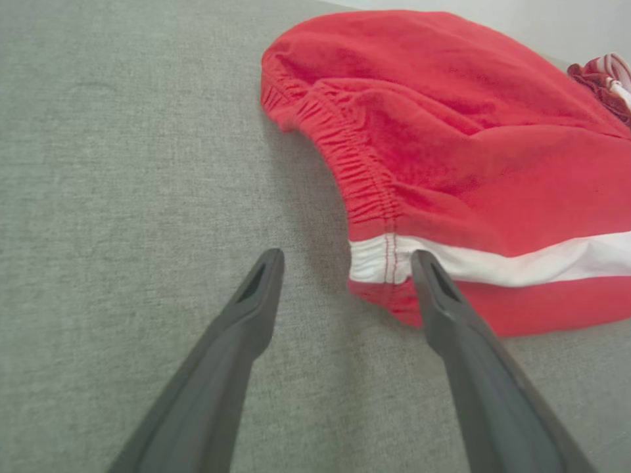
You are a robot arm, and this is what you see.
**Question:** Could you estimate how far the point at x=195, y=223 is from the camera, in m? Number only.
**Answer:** 0.138

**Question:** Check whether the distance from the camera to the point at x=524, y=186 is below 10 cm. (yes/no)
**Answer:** No

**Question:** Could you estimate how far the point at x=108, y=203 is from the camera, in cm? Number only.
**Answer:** 13.4

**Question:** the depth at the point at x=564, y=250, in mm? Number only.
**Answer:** 151

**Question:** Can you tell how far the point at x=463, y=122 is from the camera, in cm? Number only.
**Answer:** 16.6

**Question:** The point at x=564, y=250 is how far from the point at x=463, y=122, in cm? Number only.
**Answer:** 8.5

